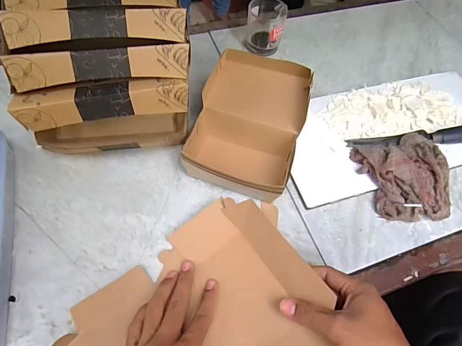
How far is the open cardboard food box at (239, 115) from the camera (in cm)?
50.3
